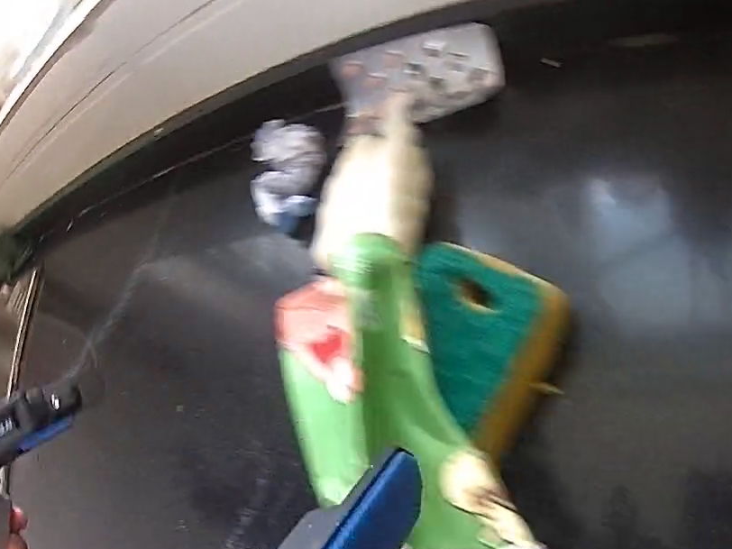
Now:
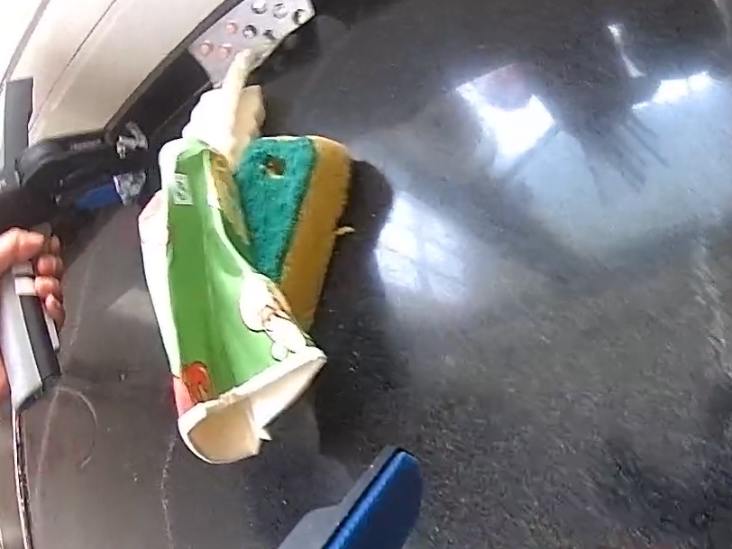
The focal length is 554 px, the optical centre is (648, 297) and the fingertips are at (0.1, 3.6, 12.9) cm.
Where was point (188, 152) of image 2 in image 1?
[376, 260]
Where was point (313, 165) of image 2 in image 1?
[533, 317]
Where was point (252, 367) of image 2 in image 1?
[444, 541]
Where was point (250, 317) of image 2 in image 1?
[453, 492]
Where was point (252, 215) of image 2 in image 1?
[437, 344]
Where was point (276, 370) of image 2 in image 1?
out of view
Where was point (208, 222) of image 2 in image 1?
[401, 361]
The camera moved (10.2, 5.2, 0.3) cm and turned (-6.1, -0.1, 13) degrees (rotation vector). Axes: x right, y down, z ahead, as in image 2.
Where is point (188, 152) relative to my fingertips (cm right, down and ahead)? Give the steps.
In image 1: (376, 260)
Lens distortion: too large to triangulate
Depth ≈ 17.4 cm
Right of the camera ≈ -20.3 cm
Down from the camera ≈ -6.4 cm
Offset = (right, down, depth) − fingertips = (-20.3, -6.4, 17.4) − (0.1, 3.6, 12.9) = (-20.4, -10.0, 4.5) cm
Between the fingers? no
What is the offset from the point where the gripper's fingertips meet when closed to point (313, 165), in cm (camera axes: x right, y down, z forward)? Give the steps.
In image 1: (533, 317)
Lens distortion: too large to triangulate
Depth ≈ 20.3 cm
Right of the camera ≈ -14.5 cm
Down from the camera ≈ -5.7 cm
Offset = (right, down, depth) − fingertips = (-14.5, -5.7, 20.3) − (0.1, 3.6, 12.9) = (-14.6, -9.3, 7.4) cm
Between the fingers? no
